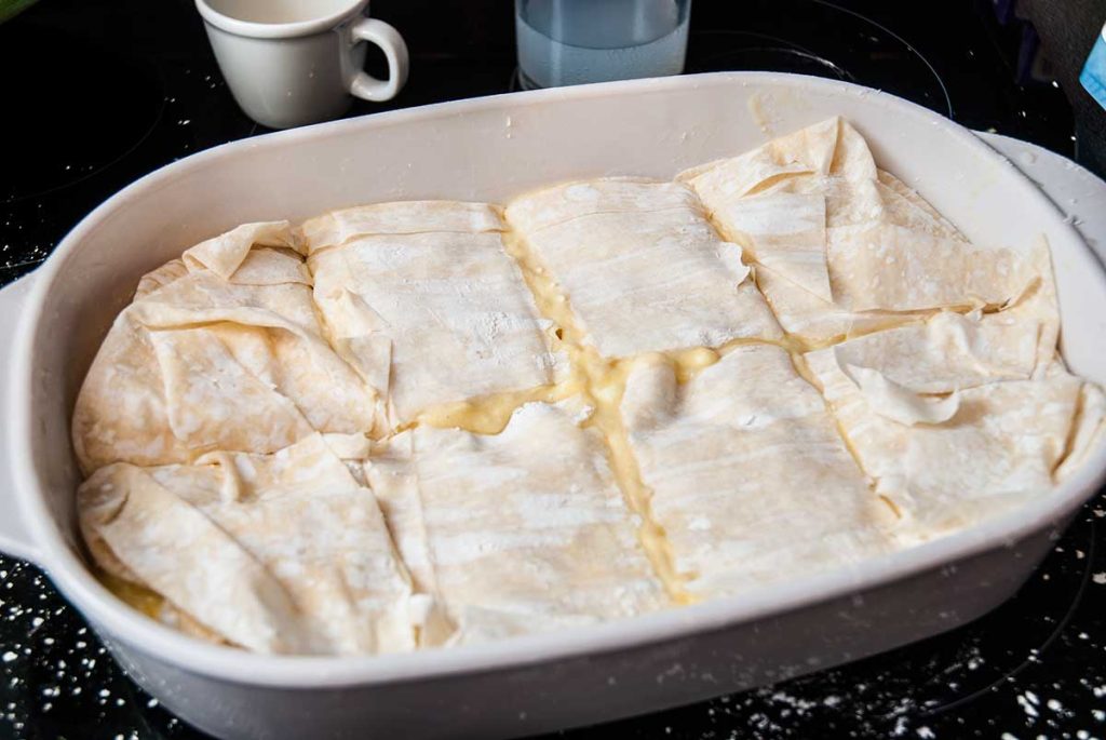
* **camera range to the mug handle at <390, 52>:** 36.5 inches.
* **required jaw opening for the mug handle at <390, 52>:** 1.1 inches.
